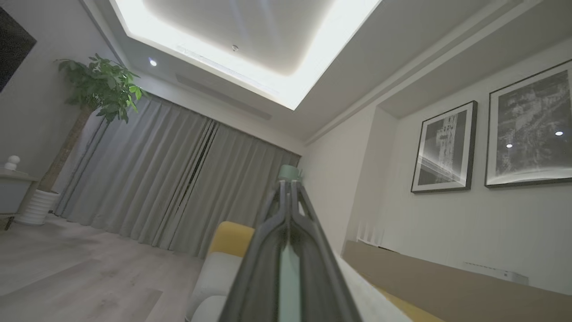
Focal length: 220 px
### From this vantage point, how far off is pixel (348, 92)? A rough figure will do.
2.4 meters

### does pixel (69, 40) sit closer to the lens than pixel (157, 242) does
yes

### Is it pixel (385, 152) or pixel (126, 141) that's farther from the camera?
pixel (126, 141)

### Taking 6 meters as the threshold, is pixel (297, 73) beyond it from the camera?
no

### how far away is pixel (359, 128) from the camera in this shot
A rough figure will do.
2.2 meters

